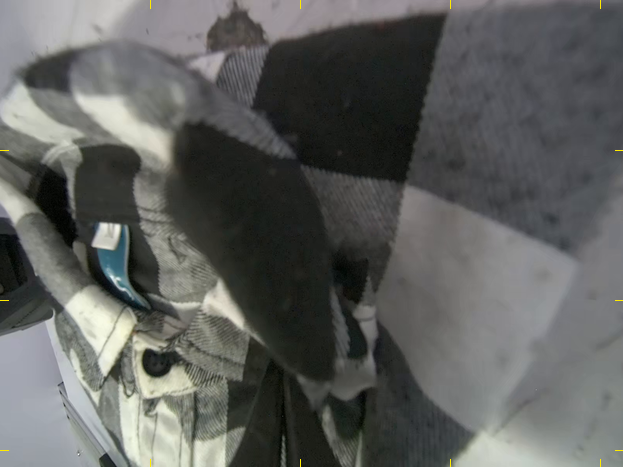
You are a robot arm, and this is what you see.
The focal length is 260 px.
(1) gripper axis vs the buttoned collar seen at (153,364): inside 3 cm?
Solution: no
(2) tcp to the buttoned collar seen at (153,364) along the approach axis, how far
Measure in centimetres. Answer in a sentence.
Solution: The gripper's remaining advance to be level with the buttoned collar seen at (153,364) is 0.8 cm.
